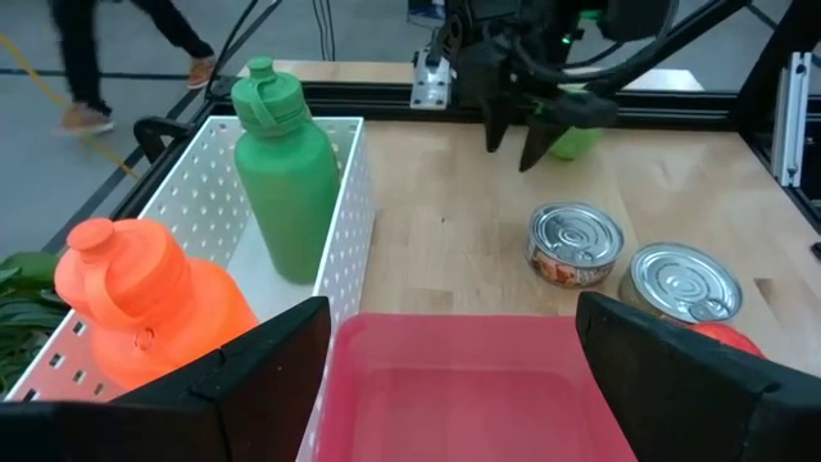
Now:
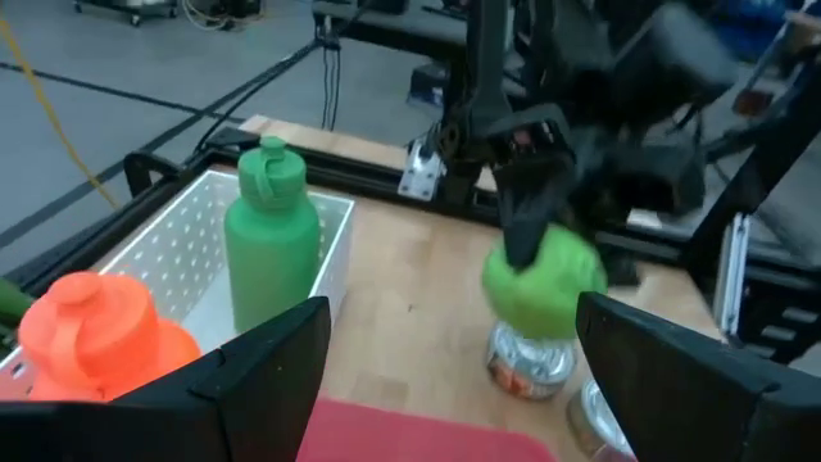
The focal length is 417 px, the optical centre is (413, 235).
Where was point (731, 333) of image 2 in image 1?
[794, 185]
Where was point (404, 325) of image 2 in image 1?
[440, 236]
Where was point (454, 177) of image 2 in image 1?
[466, 78]
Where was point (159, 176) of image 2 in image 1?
[171, 138]
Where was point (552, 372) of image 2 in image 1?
[598, 255]
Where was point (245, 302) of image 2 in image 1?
[275, 237]
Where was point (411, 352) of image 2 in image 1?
[450, 261]
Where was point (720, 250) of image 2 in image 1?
[776, 99]
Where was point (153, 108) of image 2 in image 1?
[159, 84]
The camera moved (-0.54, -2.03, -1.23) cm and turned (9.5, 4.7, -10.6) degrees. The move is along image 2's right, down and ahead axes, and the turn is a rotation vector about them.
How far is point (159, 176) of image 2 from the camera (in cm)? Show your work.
In image 1: (171, 138)
Lens distortion: small
Without the rotation = (171, 138) rotated by (-9.5, -4.7, 10.6) degrees = (149, 159)
Parallax in y = 159 - 176 = -17 px
Pixels from centre = 159 - 235 = -76 px
Depth = (focal length * move down - pixels from centre * move ahead) / parallax = (417 * (-2.03) - (-76) * (-1.23)) / (-17) = (-846.51 - 93.48) / (-17) = -939.99 / (-17) = 55.3 cm
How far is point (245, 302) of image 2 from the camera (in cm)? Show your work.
In image 1: (275, 237)
Lens distortion: small
Without the rotation = (275, 237) rotated by (-9.5, -4.7, 10.6) degrees = (230, 278)
Parallax in y = 278 - 302 = -24 px
Pixels from centre = 278 - 235 = 43 px
Depth = (focal length * move down - pixels from centre * move ahead) / parallax = (417 * (-2.03) - 43 * (-1.23)) / (-24) = (-846.51 - (-52.89)) / (-24) = -793.62 / (-24) = 33.1 cm
